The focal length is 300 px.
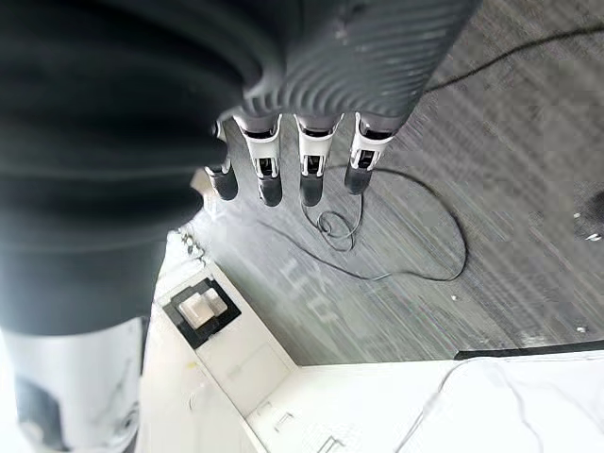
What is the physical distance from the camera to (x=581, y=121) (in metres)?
0.539

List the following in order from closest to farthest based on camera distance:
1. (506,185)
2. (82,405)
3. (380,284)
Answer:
(82,405) < (506,185) < (380,284)

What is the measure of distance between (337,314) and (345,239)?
0.623 metres

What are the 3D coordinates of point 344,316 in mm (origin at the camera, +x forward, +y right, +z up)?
(1661, 320, -421)

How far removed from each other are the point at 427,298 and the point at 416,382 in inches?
14.36

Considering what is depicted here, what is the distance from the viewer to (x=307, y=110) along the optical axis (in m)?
0.092

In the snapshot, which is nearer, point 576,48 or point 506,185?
point 576,48

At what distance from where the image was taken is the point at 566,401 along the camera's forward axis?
0.650 m

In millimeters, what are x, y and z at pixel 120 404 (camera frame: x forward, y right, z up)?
(71, -40, -39)

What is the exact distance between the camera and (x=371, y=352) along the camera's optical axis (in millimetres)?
1620

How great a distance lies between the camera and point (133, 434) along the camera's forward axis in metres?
0.088

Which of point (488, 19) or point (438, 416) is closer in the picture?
point (488, 19)

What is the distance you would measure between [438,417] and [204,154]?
1113 millimetres

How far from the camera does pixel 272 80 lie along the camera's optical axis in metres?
0.078

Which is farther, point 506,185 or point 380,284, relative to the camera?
point 380,284

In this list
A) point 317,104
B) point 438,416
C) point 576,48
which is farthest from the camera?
point 438,416

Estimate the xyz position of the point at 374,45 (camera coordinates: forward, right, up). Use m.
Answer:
(0.073, 0.021, 0.048)

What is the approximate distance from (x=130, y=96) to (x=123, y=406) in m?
0.071

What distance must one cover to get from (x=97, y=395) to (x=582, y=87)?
2.555 feet

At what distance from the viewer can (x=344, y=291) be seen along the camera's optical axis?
1522 mm

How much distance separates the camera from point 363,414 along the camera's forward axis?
4.216 ft

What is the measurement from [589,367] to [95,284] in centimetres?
99.7

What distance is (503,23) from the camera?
0.545m
